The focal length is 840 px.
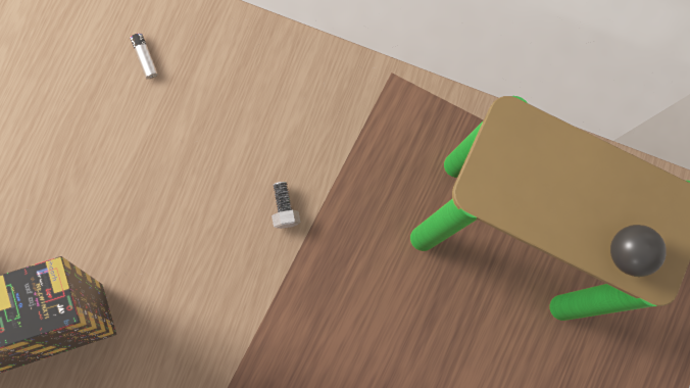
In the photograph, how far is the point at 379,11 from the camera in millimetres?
1235

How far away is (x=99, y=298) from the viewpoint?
0.797 m

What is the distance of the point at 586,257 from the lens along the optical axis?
2.355 ft

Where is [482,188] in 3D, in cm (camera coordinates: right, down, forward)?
(11.6, -0.5, 71.9)

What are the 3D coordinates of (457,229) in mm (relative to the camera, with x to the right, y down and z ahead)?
(102, 32, 770)

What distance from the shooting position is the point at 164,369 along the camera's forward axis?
847 mm

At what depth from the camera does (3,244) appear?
85.1 cm

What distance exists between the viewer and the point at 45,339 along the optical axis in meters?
0.673

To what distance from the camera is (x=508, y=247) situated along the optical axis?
0.921m

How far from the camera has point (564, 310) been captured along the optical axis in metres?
0.875

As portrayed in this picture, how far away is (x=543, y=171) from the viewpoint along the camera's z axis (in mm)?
729
